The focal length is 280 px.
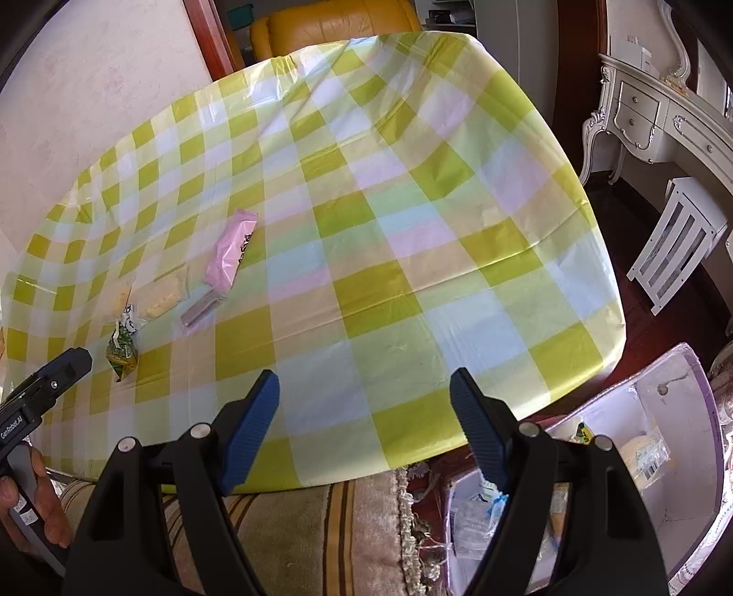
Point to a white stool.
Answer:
(677, 242)

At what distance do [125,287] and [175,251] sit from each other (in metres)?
0.091

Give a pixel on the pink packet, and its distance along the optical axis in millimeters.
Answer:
(228, 252), 247 millimeters

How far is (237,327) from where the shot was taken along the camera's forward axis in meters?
0.221

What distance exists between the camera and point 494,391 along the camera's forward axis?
0.517ft

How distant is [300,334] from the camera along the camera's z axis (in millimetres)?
206

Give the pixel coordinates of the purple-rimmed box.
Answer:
[677, 404]

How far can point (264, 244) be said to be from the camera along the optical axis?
0.274m

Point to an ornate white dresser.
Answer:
[660,119]

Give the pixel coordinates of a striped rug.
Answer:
[330, 540]

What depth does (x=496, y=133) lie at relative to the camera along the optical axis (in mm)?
209

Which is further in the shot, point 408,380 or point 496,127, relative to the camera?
point 496,127

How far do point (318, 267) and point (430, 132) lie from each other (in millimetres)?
196

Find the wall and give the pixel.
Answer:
(114, 82)

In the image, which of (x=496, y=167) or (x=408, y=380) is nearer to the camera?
(x=408, y=380)

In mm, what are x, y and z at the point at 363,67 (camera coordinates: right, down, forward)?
(-3, -402, 361)

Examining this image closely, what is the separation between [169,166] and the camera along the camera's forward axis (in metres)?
0.407

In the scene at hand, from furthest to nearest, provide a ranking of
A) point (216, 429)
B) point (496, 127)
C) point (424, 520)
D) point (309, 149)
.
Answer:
point (309, 149) > point (496, 127) > point (424, 520) > point (216, 429)

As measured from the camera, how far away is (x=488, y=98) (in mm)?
202

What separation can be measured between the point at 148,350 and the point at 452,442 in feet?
0.951

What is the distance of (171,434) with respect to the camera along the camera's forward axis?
0.568 ft

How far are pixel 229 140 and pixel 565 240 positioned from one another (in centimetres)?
52.9

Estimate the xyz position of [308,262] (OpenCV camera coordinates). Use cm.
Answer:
(-5.1, -3.5, 24.6)
